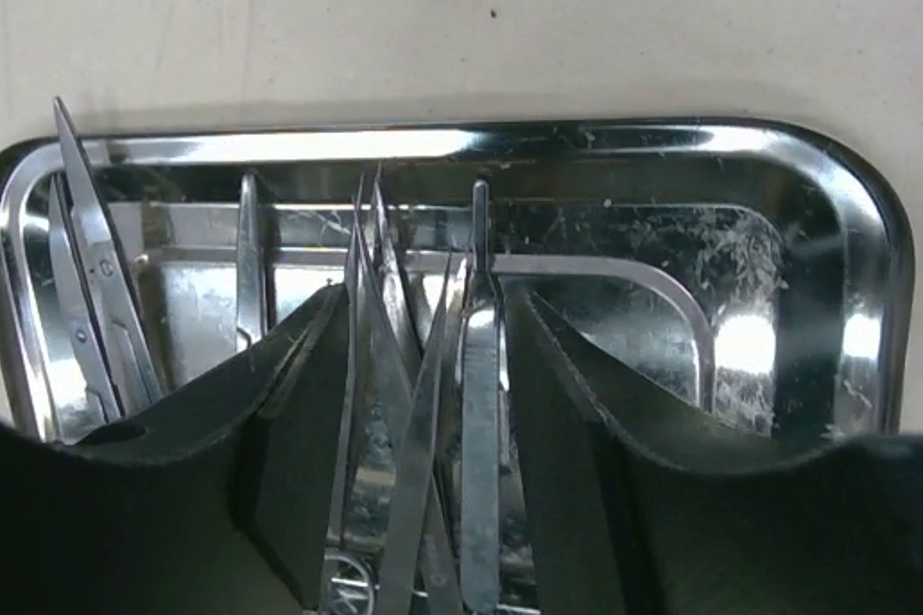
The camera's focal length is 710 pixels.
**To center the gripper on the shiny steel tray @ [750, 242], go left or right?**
right

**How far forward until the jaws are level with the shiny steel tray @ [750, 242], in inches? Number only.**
0.6

